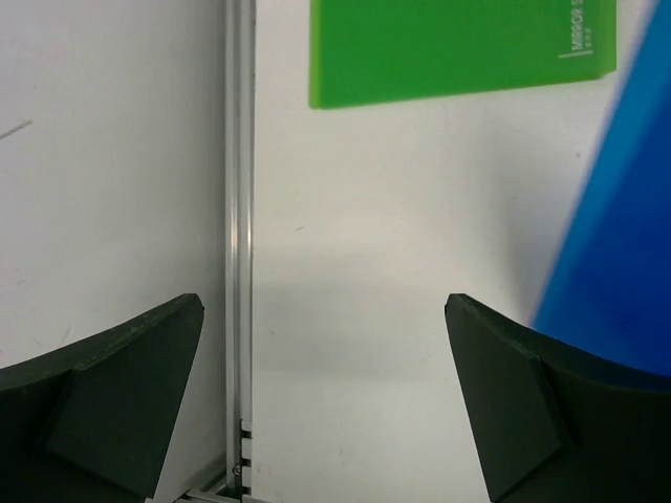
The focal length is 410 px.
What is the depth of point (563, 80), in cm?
31.1
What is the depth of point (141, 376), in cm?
10.5
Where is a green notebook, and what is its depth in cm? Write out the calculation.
Pixel: (375, 49)
Edge pixels: (310, 53), (614, 53)
Size in the image = 614 − 310 = 304 px
Physical size ≈ 24.7 cm
Distance from the camera = focal length × physical size / size in the image = 410 × 24.7 / 304 = 33.3 cm
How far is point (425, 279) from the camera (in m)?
0.35
